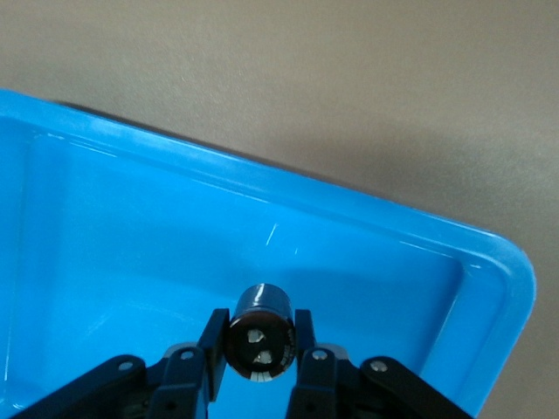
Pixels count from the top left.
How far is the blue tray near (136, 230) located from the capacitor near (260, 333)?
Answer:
approx. 12.5 centimeters
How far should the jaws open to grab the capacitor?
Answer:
approx. 2.7 centimeters
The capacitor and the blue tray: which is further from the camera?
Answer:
the blue tray
